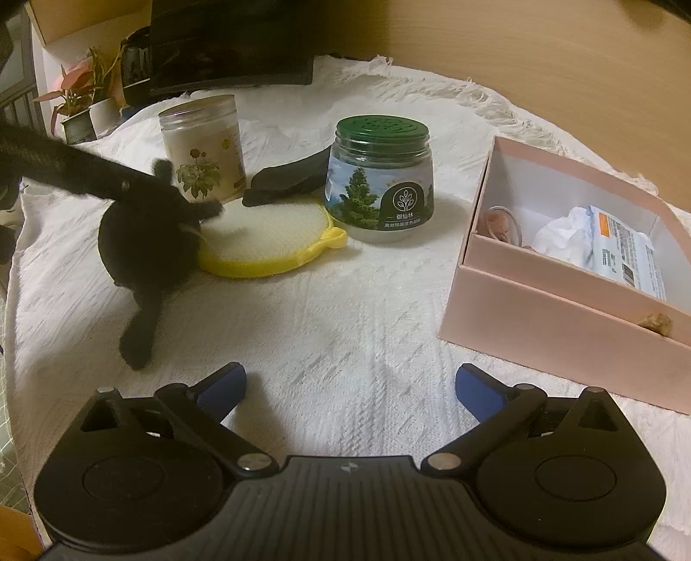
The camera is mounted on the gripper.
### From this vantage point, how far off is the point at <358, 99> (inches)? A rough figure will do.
16 in

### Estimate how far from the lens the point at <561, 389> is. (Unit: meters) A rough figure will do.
0.14 m

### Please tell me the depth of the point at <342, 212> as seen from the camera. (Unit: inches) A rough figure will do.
9 in

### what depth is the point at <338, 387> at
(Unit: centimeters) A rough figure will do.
15 cm

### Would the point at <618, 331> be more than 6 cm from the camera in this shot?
yes

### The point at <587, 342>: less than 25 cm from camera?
yes

